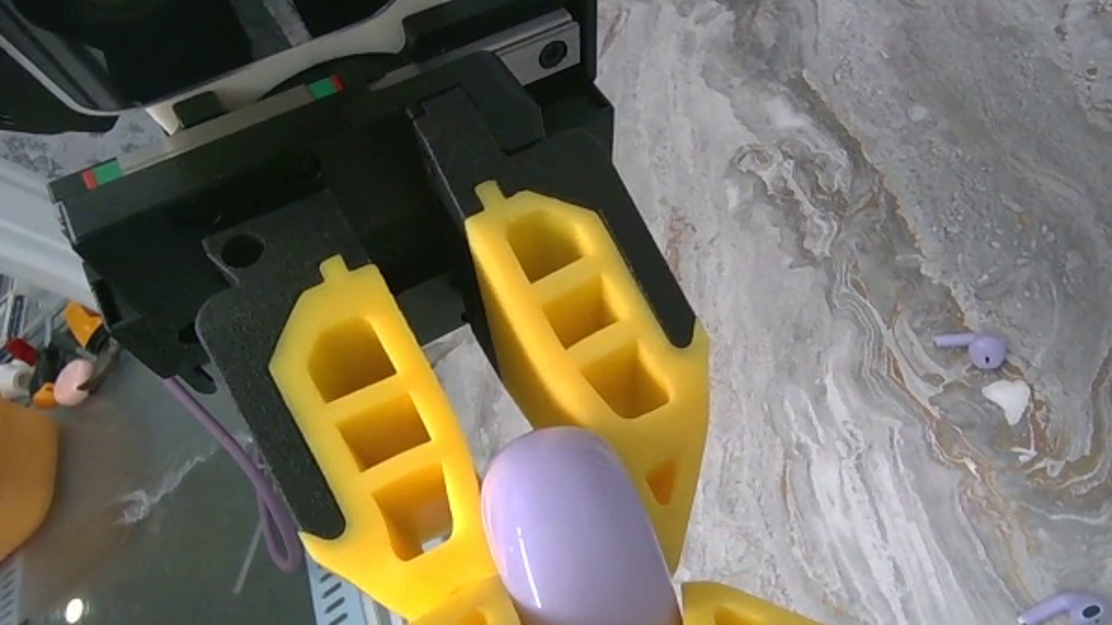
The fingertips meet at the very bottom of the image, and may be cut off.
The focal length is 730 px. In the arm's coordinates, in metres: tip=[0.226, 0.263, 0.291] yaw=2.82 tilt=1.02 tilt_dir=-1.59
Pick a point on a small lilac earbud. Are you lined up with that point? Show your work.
Small lilac earbud: pixel (1088, 611)
Spot straight below the gripper: (605, 621)
Gap right in the image ≈ 0.082 m
Gap up in the image ≈ 0.030 m
Image right, in the arm's axes = (cos(yaw), sin(yaw)) = (cos(2.82), sin(2.82)) = (-0.949, 0.316)
Image up, in the arm's axes = (-sin(yaw), cos(yaw)) = (-0.316, -0.949)
Move = gap right × image right + gap up × image up = 0.082 × (-0.949, 0.316) + 0.030 × (-0.316, -0.949) = (-0.087, -0.003) m
New position = tip + move = (0.226, 0.263) + (-0.087, -0.003) = (0.139, 0.260) m
Length of the move = √((-0.087)² + (-0.003)²) = 0.087 m
Lined up (within 0.02 m)? 0.087 ≥ 0.02, so no
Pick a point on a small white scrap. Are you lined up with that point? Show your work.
Small white scrap: pixel (1010, 393)
Spot straight below the gripper: (605, 621)
Gap right in the image ≈ 0.080 m
Gap up in the image ≈ 0.128 m
Image right, in the arm's axes = (cos(yaw), sin(yaw)) = (cos(2.82), sin(2.82)) = (-0.949, 0.316)
Image up, in the arm's axes = (-sin(yaw), cos(yaw)) = (-0.316, -0.949)
Move = gap right × image right + gap up × image up = 0.080 × (-0.949, 0.316) + 0.128 × (-0.316, -0.949) = (-0.116, -0.096) m
New position = tip + move = (0.226, 0.263) + (-0.116, -0.096) = (0.110, 0.167) m
Length of the move = √((-0.116)² + (-0.096)²) = 0.151 m
Lined up (within 0.02 m)? 0.151 ≥ 0.02, so no
